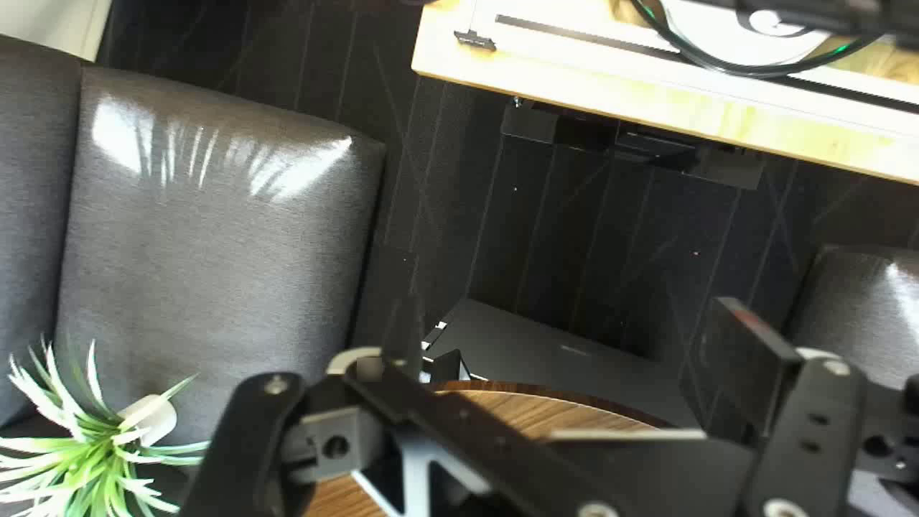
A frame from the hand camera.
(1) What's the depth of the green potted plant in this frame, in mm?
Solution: about 1040 millimeters
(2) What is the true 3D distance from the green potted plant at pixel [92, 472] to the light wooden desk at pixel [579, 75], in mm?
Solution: about 1156 millimeters
